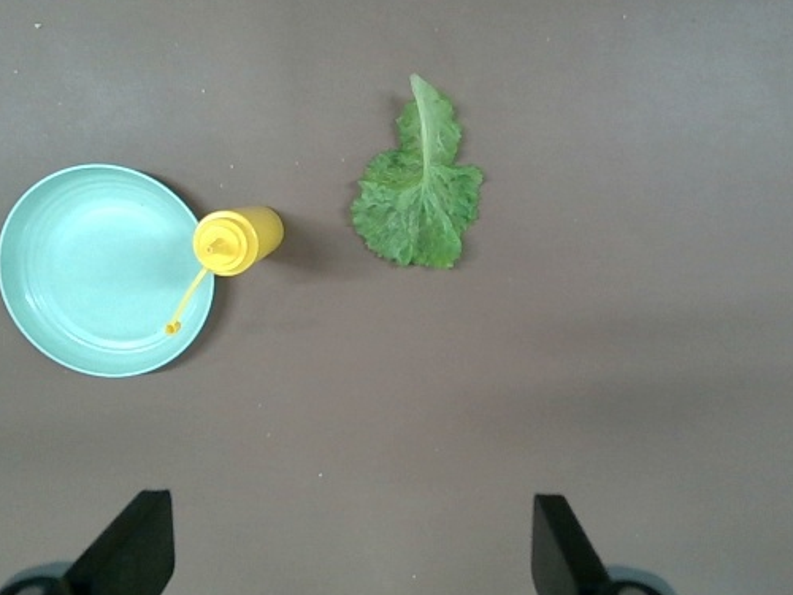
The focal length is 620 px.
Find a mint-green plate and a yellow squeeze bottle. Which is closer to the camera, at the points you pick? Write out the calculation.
Mint-green plate: pixel (102, 270), depth ≈ 58.2 cm
Yellow squeeze bottle: pixel (237, 240), depth ≈ 43.3 cm
Comparison: 43.3 < 58.2
Closer to the camera: yellow squeeze bottle
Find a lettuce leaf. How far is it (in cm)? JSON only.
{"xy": [421, 195], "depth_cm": 56.7}
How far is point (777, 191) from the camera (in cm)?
58.9
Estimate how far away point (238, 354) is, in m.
0.605
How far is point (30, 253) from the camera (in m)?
0.571
